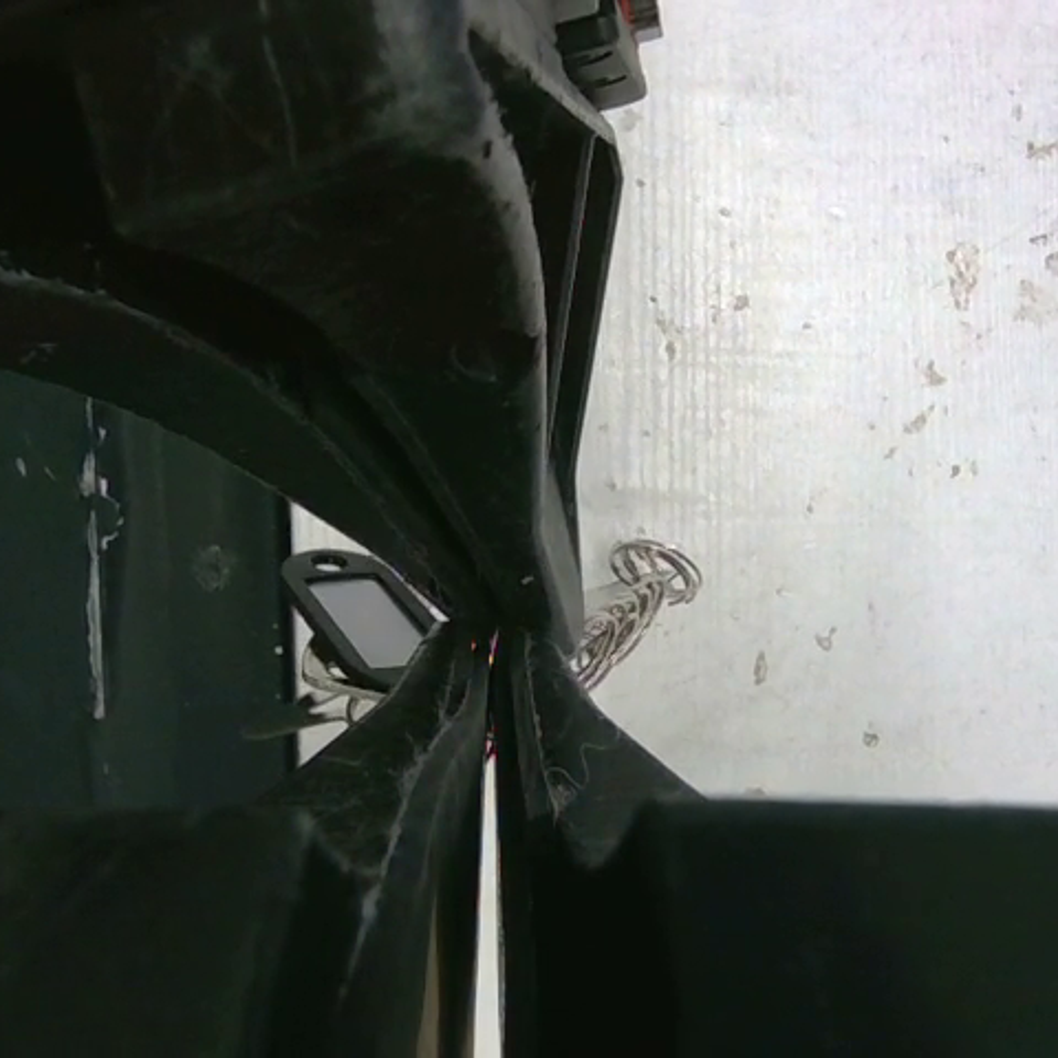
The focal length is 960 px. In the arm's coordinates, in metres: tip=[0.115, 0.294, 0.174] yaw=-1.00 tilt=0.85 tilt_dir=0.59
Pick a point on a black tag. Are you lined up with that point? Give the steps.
Black tag: at (358, 611)
Going straight down, the gripper lands at: (510, 569)
Error right in the image: about -0.024 m
Error up in the image: about 0.003 m
Image right, in the arm's axes = (cos(yaw), sin(yaw)) = (cos(-1.00), sin(-1.00)) = (0.540, -0.841)
Image up, in the arm's axes = (-sin(yaw), cos(yaw)) = (0.841, 0.540)
Move = error right * image right + error up * image up = -0.024 * (0.540, -0.841) + 0.003 * (0.841, 0.540) = (-0.010, 0.022) m
Goal = tip + move = (0.115, 0.294) + (-0.010, 0.022) = (0.105, 0.316) m
Length of the move = sqrt((-0.010)^2 + 0.022^2) = 0.024 m
Lined up (within 0.02 m)? 0.024 >= 0.02, so no
